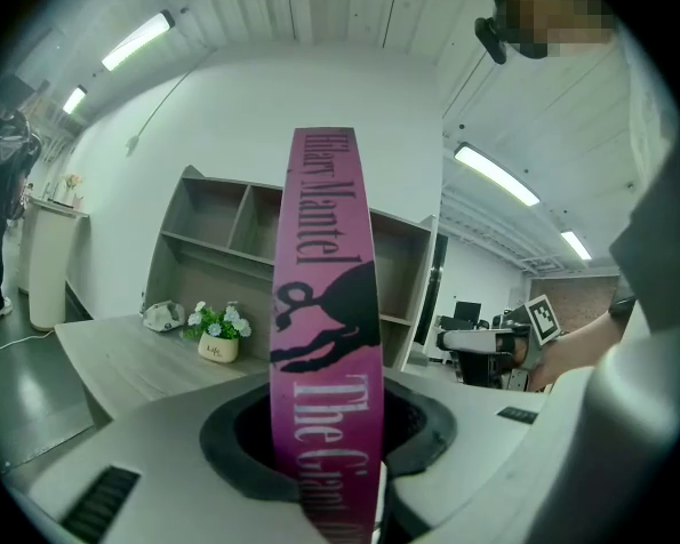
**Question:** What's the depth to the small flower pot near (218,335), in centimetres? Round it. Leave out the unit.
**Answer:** 41

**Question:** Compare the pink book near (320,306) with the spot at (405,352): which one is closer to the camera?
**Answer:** pink book near (320,306)

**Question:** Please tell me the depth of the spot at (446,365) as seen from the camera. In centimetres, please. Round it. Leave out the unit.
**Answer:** 306

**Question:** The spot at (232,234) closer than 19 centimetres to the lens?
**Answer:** No

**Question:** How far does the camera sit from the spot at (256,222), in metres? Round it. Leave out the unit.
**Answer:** 0.56

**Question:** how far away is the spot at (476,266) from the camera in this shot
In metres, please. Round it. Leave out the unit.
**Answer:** 3.43

